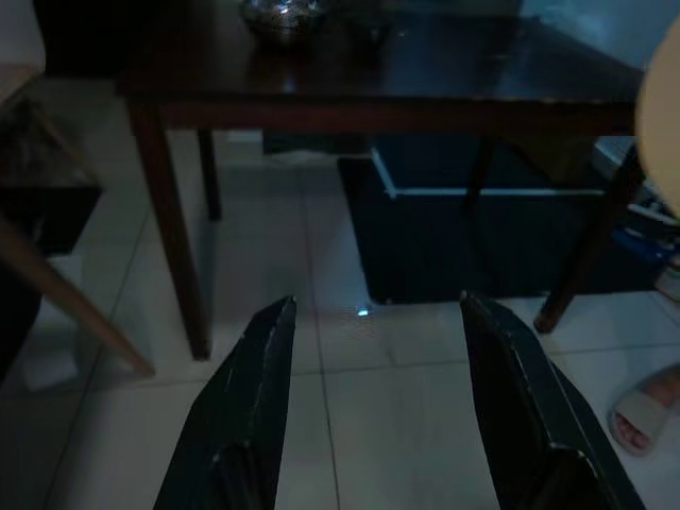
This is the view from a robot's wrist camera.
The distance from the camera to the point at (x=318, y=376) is 99 cm.
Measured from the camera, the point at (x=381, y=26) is 77 cm away.
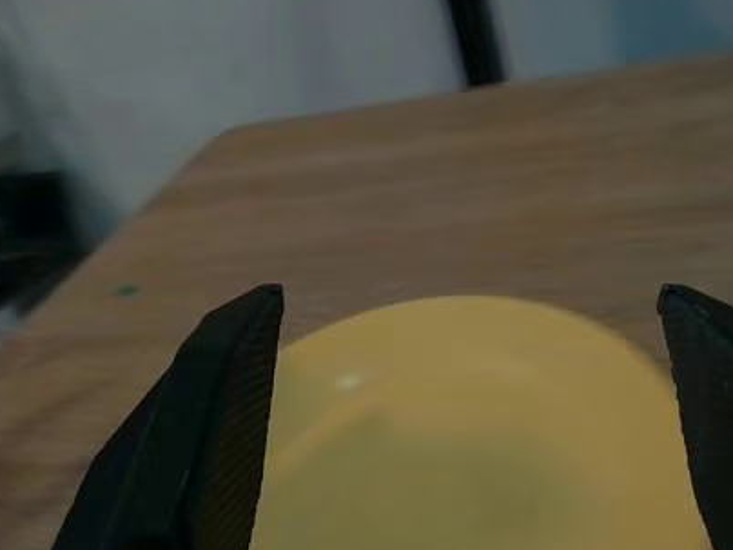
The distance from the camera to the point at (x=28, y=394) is 40 cm.
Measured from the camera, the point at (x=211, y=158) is 67 cm away.
